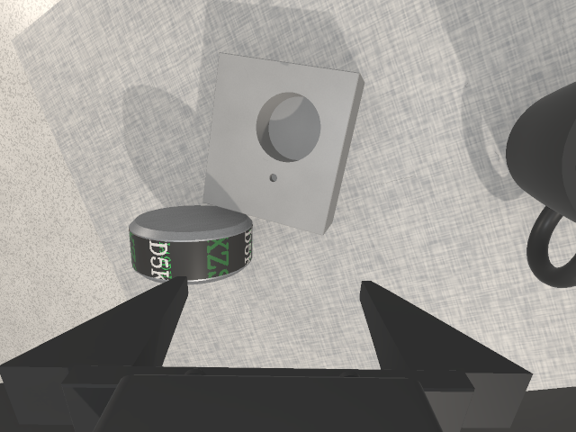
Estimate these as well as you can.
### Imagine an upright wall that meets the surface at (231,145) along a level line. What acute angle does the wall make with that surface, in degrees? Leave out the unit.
90

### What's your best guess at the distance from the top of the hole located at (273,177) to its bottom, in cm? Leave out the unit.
0.4

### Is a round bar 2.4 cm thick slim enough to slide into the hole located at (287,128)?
Yes.

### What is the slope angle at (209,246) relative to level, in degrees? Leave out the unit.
46

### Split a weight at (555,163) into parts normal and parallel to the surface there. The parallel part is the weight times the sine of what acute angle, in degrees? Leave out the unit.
90

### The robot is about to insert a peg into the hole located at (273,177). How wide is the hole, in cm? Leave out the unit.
0.6

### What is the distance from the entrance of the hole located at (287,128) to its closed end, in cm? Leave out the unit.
2.3

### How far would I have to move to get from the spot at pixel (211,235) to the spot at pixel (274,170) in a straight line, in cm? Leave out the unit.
5.8

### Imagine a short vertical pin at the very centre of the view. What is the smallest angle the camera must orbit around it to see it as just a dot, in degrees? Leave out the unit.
22

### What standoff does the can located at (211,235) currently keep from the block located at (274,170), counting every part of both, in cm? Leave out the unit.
0.4

